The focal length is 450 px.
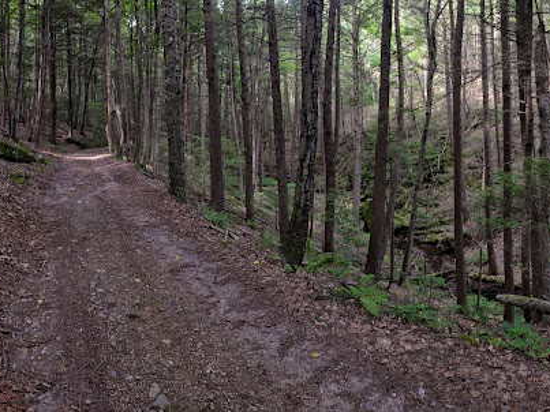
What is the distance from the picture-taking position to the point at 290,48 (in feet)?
95.0

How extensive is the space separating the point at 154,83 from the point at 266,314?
14.8 m

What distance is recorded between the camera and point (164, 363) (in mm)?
5622

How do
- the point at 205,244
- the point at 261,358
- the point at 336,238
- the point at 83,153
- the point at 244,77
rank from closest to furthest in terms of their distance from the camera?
the point at 261,358 → the point at 205,244 → the point at 244,77 → the point at 336,238 → the point at 83,153

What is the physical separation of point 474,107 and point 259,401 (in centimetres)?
3017

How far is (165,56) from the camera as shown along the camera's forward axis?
44.2 feet

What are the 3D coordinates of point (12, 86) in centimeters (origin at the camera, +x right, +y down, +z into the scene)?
(-1657, -756, 2912)

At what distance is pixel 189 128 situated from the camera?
93.9 ft

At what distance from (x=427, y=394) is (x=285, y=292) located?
297 cm

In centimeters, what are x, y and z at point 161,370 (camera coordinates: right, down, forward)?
(-136, 197, 548)

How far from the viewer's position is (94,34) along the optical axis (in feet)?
99.9

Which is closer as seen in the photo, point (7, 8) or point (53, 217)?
point (53, 217)

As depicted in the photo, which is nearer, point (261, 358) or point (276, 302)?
point (261, 358)

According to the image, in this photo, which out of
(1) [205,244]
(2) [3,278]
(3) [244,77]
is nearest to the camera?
(2) [3,278]

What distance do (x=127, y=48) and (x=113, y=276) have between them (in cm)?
2714

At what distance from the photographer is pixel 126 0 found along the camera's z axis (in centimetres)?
2279

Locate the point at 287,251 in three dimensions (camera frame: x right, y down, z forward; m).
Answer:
(0.25, 0.94, 9.30)

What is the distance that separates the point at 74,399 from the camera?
484 centimetres

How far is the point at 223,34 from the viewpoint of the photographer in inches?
851

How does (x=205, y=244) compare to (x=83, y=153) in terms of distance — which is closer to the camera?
(x=205, y=244)

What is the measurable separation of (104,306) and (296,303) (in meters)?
2.93

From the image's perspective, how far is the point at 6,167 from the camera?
14.4 m

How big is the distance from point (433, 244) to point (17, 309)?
59.6 ft
